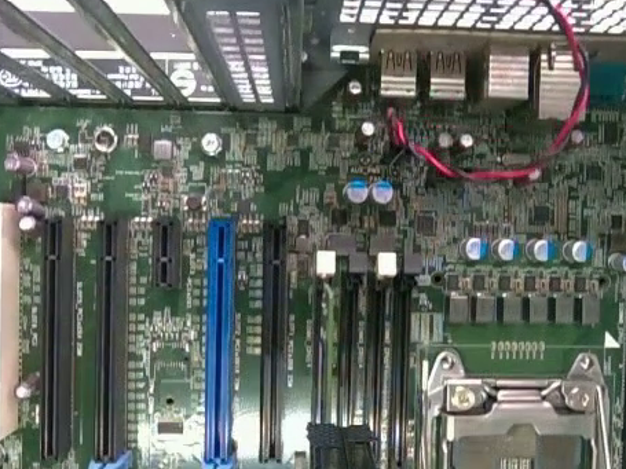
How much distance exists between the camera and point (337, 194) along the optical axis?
211 millimetres

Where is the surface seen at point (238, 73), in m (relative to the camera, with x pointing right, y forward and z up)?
(-0.022, 0.161, 0.048)

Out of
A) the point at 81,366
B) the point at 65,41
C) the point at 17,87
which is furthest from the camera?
the point at 81,366

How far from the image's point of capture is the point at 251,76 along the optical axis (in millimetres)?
162

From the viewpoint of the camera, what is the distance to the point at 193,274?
208mm

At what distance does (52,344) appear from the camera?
201mm

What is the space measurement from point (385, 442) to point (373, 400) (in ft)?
0.056

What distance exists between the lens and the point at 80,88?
186 mm

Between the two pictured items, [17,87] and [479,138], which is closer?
[17,87]

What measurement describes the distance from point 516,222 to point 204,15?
0.148 m

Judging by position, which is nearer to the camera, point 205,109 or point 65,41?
point 65,41

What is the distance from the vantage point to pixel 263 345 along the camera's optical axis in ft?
0.681

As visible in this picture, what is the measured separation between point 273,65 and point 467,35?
0.070 metres

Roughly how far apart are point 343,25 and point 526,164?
91 mm

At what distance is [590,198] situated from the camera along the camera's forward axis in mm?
214

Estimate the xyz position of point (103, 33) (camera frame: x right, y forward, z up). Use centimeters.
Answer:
(-5.1, 13.2, 4.9)

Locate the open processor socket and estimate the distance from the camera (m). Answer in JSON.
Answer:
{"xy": [522, 446], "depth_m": 0.210}

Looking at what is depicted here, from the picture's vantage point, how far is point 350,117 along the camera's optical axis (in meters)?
0.210
